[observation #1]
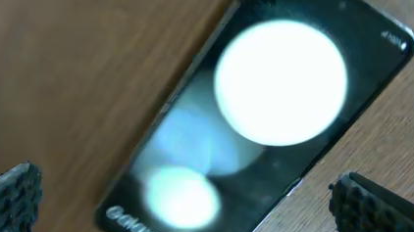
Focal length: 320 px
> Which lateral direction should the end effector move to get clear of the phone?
Left.
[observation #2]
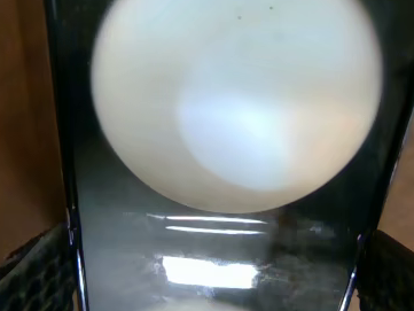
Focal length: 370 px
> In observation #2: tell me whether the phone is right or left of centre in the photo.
Right.
